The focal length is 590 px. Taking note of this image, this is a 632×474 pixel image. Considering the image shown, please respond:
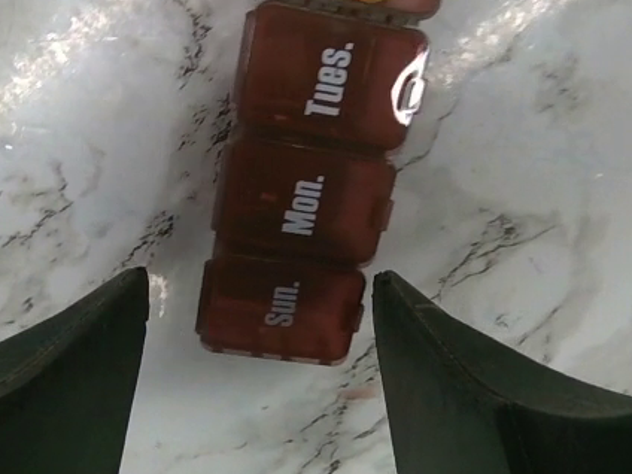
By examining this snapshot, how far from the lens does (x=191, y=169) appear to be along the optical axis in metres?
0.150

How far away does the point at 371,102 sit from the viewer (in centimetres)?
12.5

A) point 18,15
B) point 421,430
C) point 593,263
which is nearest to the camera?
point 421,430

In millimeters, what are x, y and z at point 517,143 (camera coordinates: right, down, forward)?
(54, -25, 159)

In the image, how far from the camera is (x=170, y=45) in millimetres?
137

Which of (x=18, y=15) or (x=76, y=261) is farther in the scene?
(x=76, y=261)

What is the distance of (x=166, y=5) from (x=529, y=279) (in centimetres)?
12.7

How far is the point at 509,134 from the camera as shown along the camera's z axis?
0.157 m

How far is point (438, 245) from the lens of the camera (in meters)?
0.168

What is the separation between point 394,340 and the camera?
123 mm

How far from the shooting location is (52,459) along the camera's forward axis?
88 millimetres

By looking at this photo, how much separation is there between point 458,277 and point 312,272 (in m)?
0.054

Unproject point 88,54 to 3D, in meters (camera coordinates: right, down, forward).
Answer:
(-0.055, -0.044, 0.136)

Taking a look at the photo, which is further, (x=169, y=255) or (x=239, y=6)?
(x=169, y=255)

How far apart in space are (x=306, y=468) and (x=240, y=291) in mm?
86

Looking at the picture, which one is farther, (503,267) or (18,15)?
(503,267)

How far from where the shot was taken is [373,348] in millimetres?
180

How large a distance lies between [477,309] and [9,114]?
0.140 meters

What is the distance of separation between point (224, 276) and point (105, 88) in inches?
2.16

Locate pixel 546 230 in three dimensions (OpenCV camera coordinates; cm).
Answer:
(6.6, -0.2, 17.0)

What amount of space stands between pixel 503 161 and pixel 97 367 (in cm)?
11.5

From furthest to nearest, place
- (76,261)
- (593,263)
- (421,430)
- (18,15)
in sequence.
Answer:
(593,263), (76,261), (18,15), (421,430)

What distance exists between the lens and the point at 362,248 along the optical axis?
140mm
